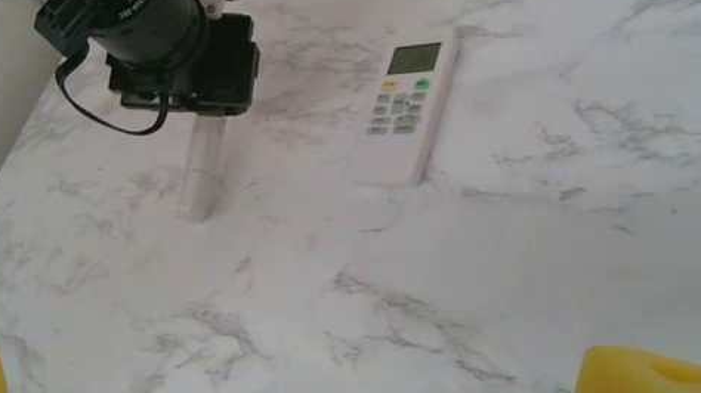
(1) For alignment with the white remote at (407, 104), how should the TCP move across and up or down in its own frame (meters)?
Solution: Right by 0.079 meters, then down by 0.067 meters.
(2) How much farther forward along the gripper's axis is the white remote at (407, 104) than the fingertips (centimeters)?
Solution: 31.0 centimeters.
